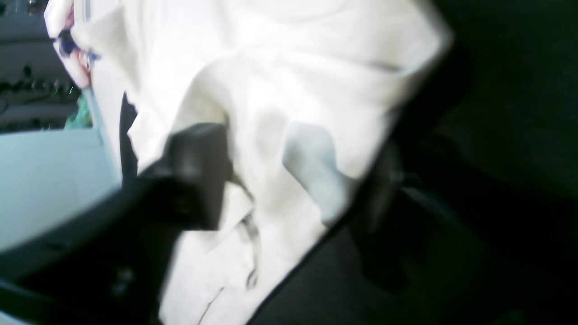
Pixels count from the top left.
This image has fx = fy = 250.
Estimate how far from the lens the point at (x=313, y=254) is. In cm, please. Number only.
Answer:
15.2
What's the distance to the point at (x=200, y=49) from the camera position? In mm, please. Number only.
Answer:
217
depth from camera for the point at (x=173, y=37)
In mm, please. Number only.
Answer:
247
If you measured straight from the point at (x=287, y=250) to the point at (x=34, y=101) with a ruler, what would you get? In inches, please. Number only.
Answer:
56.9
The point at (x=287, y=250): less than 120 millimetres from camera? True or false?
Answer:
false
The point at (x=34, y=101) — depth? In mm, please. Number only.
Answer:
1050
